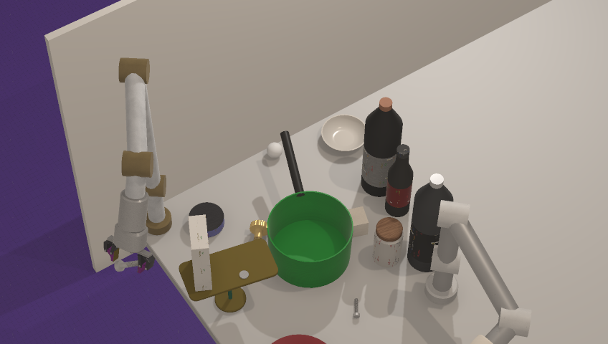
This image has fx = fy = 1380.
the cube at pixel 359,221 camera depth (meters): 3.27
camera range to pixel 312,279 (meters): 3.19
Euclidean distance the bolt at pixel 122,265 to pixel 433,240 (meters): 0.73
